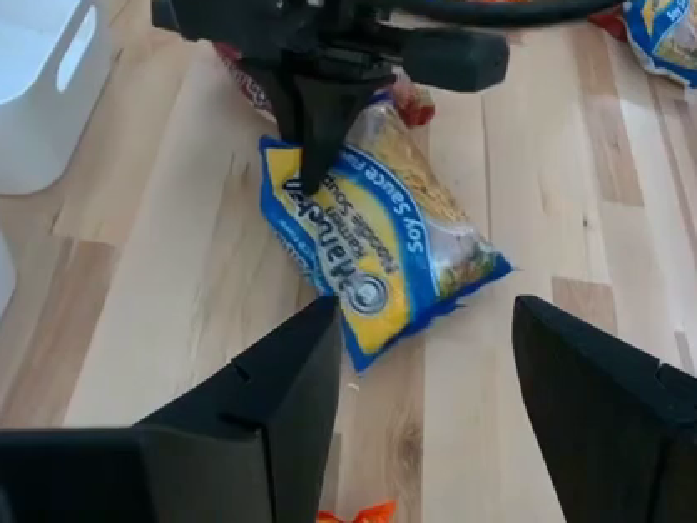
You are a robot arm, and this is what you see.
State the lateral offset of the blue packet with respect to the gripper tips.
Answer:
Left: 0.4 cm
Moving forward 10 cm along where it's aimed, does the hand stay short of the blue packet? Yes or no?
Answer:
Yes
